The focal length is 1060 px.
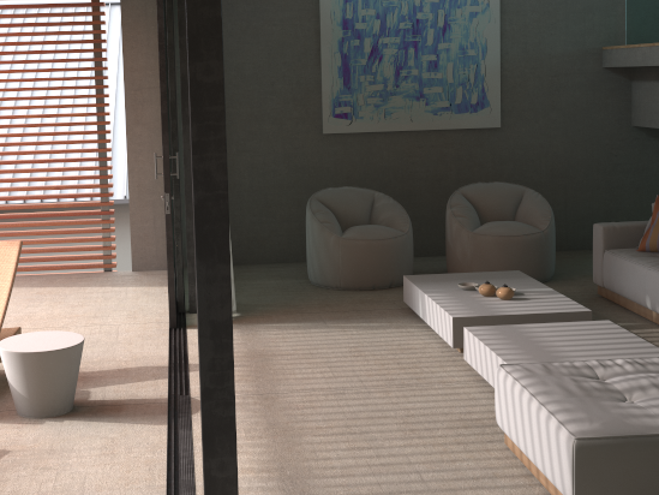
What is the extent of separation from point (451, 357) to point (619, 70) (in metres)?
4.81

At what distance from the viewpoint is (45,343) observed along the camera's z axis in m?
5.77

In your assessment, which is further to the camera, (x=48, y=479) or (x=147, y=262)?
(x=147, y=262)

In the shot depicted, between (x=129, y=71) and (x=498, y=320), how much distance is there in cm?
463

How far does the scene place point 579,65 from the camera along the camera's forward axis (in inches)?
408

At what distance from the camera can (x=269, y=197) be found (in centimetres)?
1013

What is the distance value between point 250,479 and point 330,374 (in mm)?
1715

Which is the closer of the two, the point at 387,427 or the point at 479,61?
the point at 387,427

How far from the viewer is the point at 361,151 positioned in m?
10.2

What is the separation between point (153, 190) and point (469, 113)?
3.12m

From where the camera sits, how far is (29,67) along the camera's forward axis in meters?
15.8

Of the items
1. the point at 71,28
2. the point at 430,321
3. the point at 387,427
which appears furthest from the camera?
the point at 71,28

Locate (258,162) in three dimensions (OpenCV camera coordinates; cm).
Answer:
(-68, -81, 1006)

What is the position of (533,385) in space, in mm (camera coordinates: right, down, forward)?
(893, 601, 4807)

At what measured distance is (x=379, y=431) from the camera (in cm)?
543

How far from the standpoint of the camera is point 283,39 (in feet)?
32.5

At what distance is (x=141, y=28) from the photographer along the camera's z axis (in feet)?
31.8

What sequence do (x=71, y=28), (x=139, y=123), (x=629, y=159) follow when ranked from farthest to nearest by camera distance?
(x=71, y=28)
(x=629, y=159)
(x=139, y=123)

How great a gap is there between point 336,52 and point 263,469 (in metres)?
5.81

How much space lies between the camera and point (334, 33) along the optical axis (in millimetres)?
9938

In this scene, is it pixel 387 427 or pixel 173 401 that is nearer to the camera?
pixel 387 427

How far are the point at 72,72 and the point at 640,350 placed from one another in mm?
11633

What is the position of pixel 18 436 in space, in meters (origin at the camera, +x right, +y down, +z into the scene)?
(-1.61, 0.98, 5.44)
